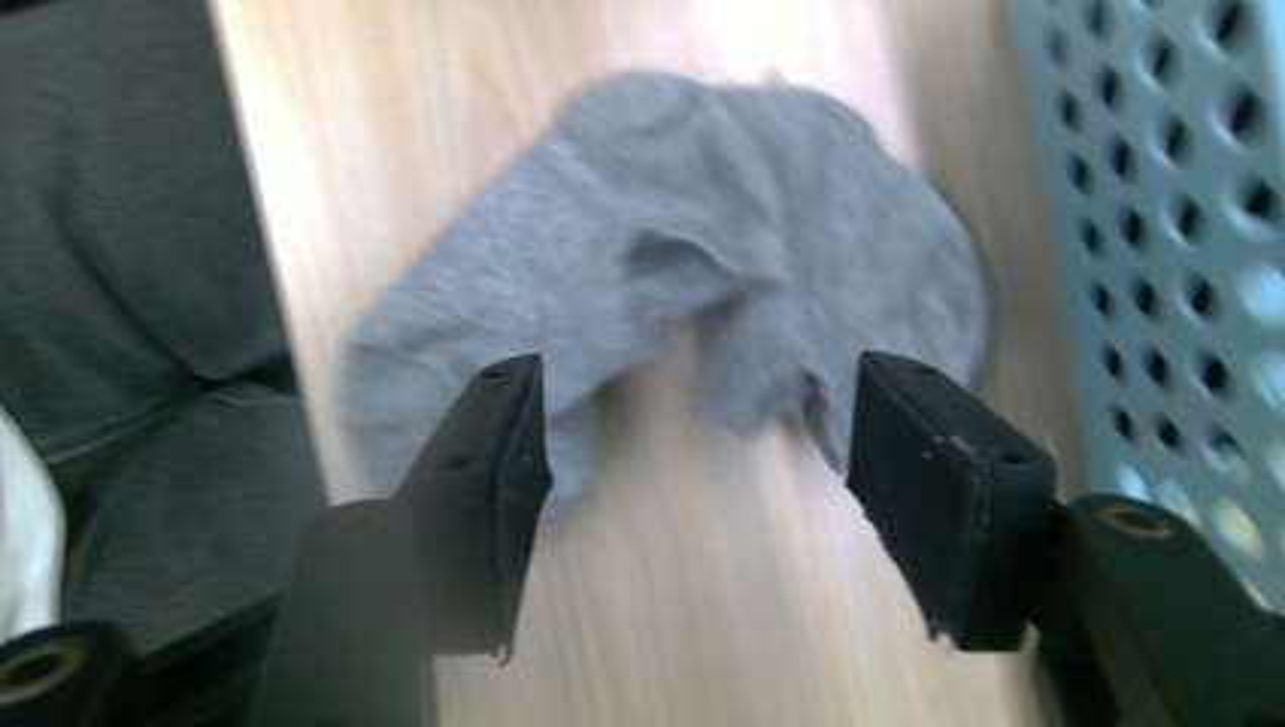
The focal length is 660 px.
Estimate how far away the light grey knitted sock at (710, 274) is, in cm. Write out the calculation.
Actual size ≈ 16.0 cm
Edges: (358, 324), (965, 238)
Size in the image = √((965 - 358)² + (324 - 238)²) = 613 px
Depth = focal length × actual size / size in the image = 660 × 16.0 / 613 = 17.2 cm
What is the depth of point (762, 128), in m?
0.158
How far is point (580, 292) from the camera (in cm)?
17.3
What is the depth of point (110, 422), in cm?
29.1
